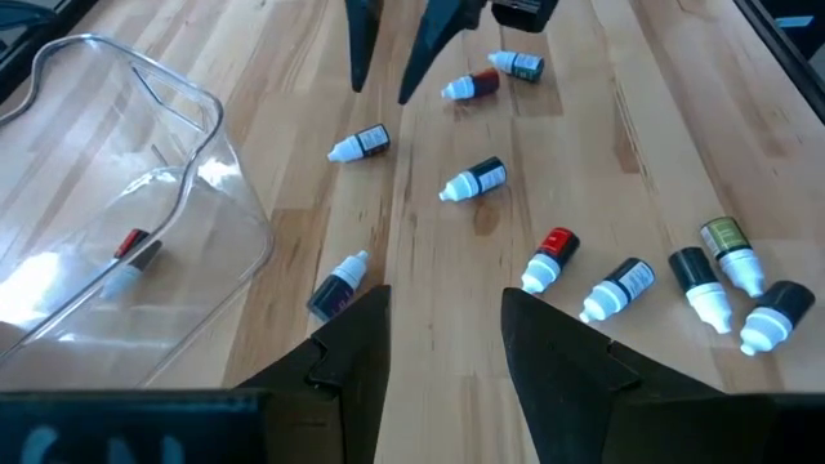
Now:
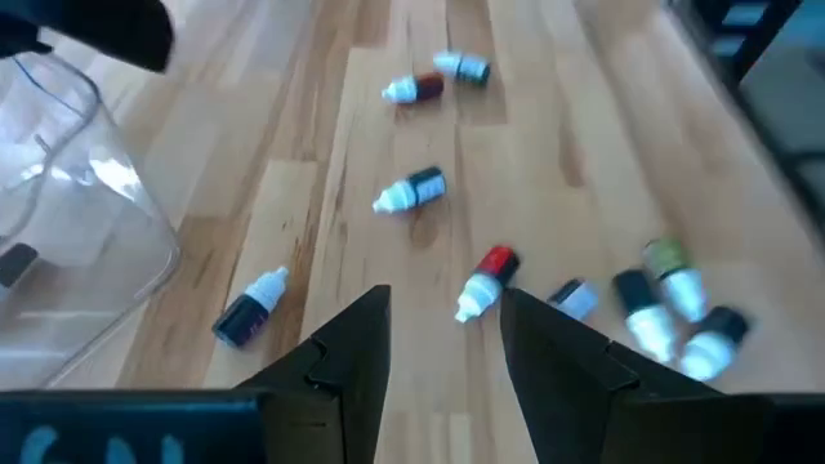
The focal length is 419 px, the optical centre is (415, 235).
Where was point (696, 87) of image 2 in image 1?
[757, 67]
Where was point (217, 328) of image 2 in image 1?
[311, 303]
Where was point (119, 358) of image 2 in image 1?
[231, 329]
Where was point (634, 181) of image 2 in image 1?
[691, 164]
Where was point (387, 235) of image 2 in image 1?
[453, 221]
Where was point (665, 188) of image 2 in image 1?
[723, 170]
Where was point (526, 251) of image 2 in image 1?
[584, 233]
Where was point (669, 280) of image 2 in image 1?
[727, 258]
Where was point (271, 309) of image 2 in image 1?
[355, 287]
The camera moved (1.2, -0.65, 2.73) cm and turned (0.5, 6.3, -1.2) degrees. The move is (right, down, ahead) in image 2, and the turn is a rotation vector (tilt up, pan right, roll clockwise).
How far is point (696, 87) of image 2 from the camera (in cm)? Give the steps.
In image 1: (757, 67)
Lens distortion: small
With the camera's turn undone = (757, 67) rotated by (-0.5, -6.3, 1.2) degrees = (688, 90)
Parallax in x = 688 − 696 = -8 px, too small to triangulate
Depth ≈ 35.5 cm
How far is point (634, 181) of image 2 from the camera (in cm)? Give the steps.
In image 1: (691, 164)
Lens distortion: small
With the camera's turn undone = (691, 164) rotated by (-0.5, -6.3, 1.2) degrees = (630, 177)
Parallax in x = 630 − 634 = -4 px, too small to triangulate
Depth ≈ 29.0 cm
